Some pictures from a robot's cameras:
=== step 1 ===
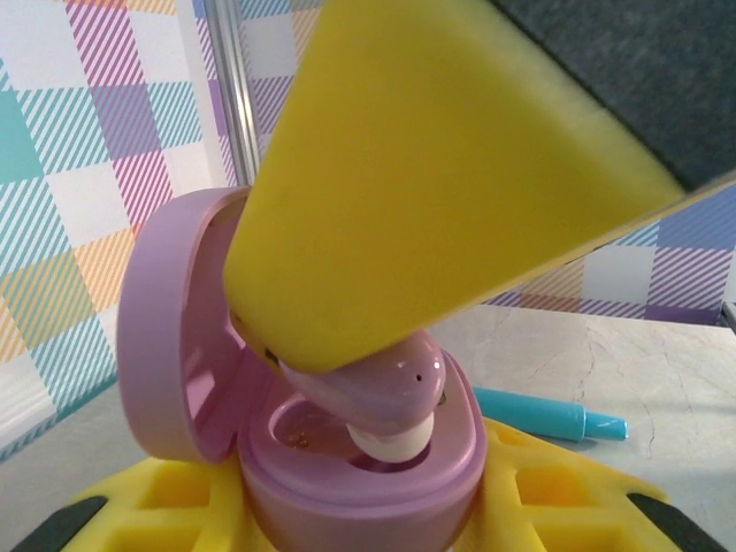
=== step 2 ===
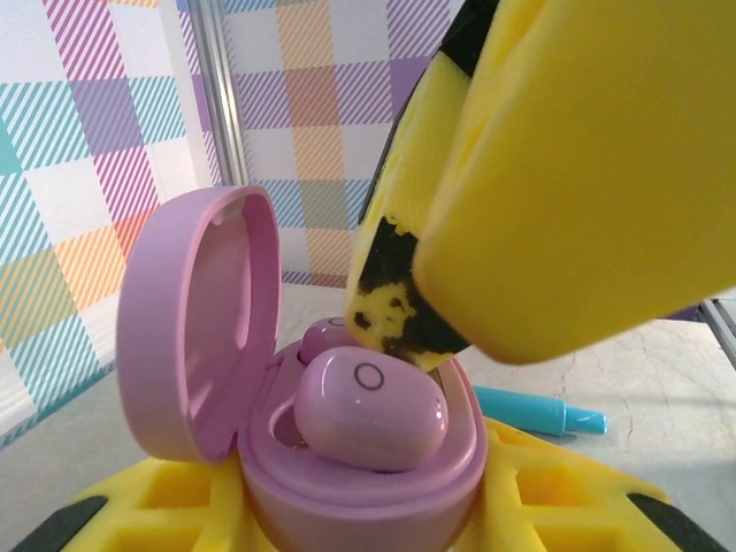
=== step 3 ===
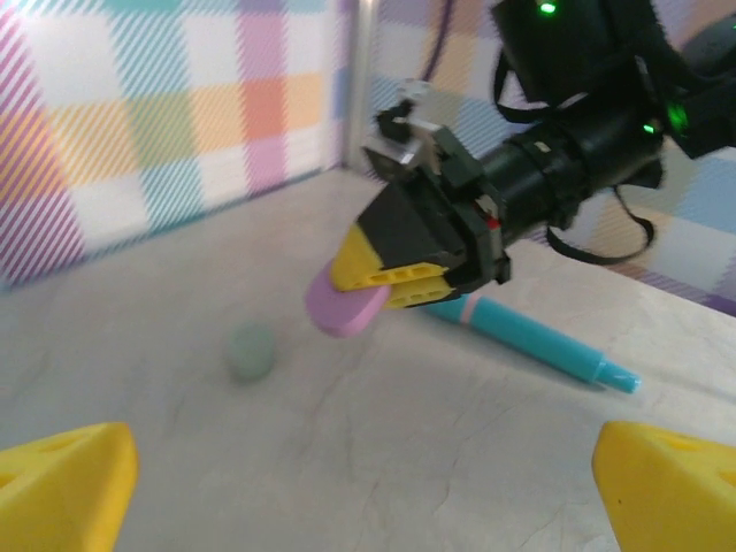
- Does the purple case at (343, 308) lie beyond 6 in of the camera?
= Yes
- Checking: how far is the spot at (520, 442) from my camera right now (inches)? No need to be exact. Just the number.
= 15
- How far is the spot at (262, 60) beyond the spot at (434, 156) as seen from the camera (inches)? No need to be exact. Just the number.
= 14
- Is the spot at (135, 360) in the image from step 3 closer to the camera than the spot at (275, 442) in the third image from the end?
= No
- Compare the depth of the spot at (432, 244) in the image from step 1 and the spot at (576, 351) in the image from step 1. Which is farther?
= spot at (576, 351) in the image from step 1
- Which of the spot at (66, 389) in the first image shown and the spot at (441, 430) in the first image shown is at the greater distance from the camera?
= spot at (66, 389) in the first image shown
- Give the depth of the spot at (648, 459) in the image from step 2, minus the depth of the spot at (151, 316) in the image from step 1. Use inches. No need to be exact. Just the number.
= 13
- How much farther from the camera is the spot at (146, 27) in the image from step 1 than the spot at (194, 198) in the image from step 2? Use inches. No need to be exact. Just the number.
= 22
